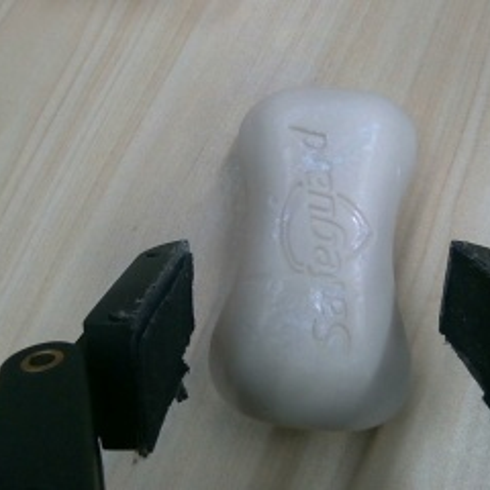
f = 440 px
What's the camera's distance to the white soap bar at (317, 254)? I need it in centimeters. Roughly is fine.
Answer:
11
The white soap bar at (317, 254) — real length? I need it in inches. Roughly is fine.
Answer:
3
